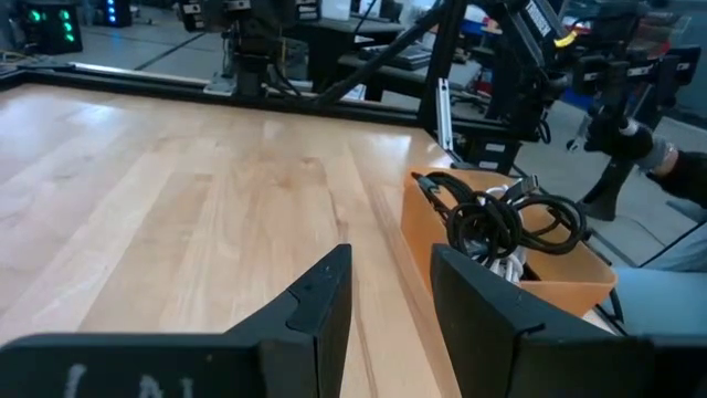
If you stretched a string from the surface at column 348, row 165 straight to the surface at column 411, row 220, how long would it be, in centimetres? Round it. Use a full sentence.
The straight-line distance between the surface at column 348, row 165 and the surface at column 411, row 220 is 19 cm.
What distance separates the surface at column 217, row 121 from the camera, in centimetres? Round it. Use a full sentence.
Seen from the camera, the surface at column 217, row 121 lies at a depth of 59 cm.
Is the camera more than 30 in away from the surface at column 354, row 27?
yes
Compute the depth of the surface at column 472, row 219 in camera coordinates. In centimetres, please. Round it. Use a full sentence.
Along the camera's viewing axis, the surface at column 472, row 219 is 28 cm out.
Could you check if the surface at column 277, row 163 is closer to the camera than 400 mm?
no
